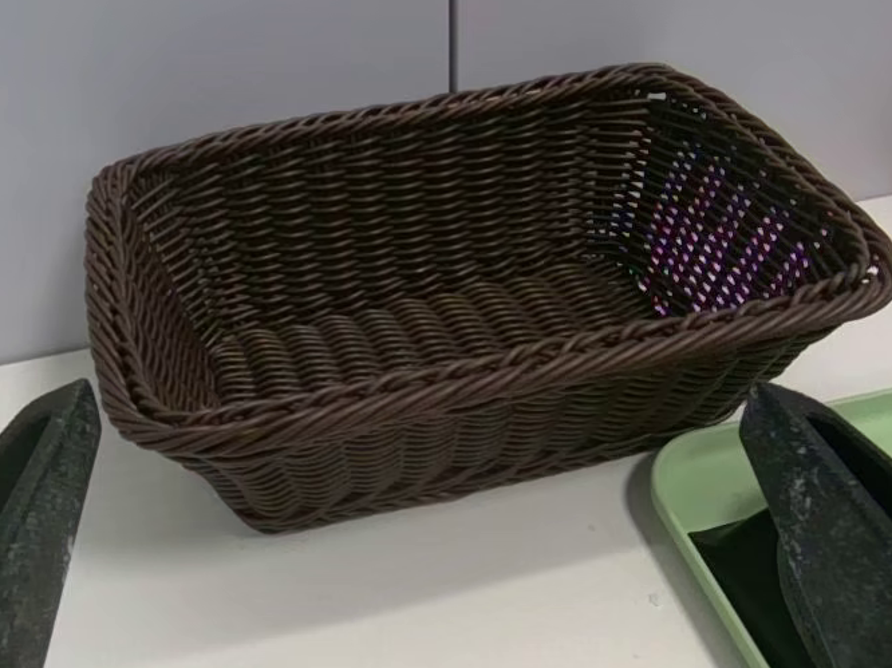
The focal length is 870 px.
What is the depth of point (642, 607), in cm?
33.1
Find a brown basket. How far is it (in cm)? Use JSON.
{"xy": [442, 292], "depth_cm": 46.8}
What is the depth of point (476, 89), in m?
0.424
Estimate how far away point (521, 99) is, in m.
0.417
